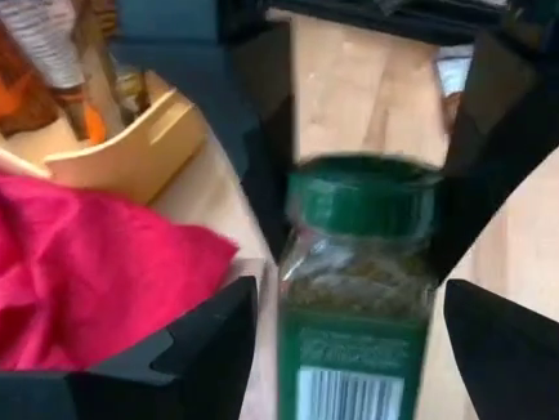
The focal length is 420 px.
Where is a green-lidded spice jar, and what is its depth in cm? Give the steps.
Pixel: (358, 284)
Opposite edges: (281, 302), (432, 308)
Size in the image = √((432 - 281)² + (308 - 302)²) = 151 px
Real size ≈ 4.0 cm
Depth = focal length · real size / size in the image = 420 · 4.0 / 151 = 11.1 cm
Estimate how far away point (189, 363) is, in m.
0.06
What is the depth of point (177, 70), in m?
0.09
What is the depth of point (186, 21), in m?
0.09
